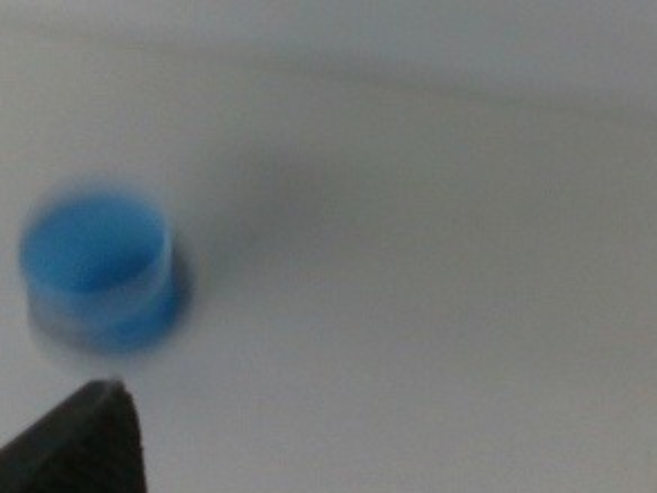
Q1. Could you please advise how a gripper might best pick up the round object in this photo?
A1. Grip it gently by its sides

Q2. Taking the spot at (64, 381) as the reference, how far behind it is the spot at (471, 109) in depth, in cm? Just the number.
A2. 8

Q3. What's the depth to the point seen at (97, 262), in cm? Just the number.
A3. 52

Q4. Checking: how far is the point seen at (97, 262) from the spot at (617, 426), in cm? Just the number.
A4. 28

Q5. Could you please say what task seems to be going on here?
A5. Possibly reaching for an object; it's unclear

Q6. If I'm looking through this camera, how far away is the spot at (518, 275), in cm? Just the number.
A6. 58

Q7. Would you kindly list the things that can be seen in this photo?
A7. Blue cylindrical object, pale surface, dark gripper tip

